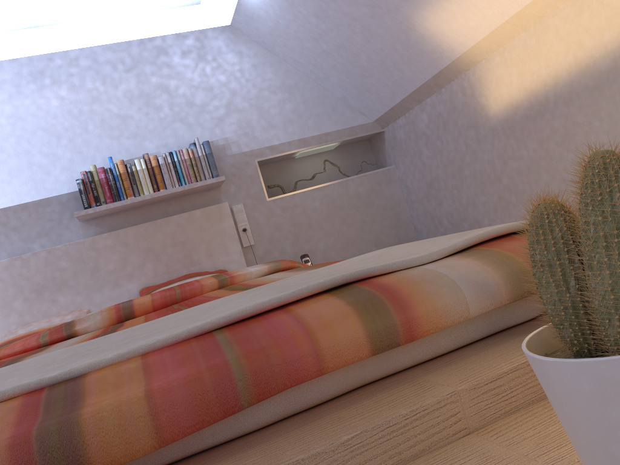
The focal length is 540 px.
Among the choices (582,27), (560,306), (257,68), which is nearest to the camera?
(560,306)

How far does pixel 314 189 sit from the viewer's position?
150 inches

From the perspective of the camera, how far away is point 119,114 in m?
3.49

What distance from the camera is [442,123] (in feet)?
10.9

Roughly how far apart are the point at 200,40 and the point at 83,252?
1.63 meters

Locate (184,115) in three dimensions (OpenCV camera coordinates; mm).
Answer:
(-841, -784, 3612)

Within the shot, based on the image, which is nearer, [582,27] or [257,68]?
[582,27]

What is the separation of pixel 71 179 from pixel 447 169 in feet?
7.77

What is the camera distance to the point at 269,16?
11.3 ft

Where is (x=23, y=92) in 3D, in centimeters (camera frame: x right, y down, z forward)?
(-178, -87, 334)

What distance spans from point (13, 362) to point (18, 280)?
202 cm

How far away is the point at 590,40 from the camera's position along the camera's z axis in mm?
2215

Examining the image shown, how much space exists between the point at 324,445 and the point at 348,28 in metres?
2.96

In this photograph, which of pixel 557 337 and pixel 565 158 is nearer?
pixel 557 337

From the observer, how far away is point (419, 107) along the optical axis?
3.52 metres

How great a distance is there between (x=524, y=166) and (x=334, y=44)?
140 centimetres

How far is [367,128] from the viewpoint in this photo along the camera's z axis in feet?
13.1

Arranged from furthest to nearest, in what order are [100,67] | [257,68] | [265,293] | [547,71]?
[257,68]
[100,67]
[547,71]
[265,293]

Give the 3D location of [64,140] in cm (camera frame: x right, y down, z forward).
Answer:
(-155, -58, 338)

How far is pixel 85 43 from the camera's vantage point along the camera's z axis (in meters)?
3.48

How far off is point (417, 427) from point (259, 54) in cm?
356

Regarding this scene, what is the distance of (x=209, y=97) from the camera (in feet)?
12.1

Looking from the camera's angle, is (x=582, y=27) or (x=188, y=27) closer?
(x=582, y=27)
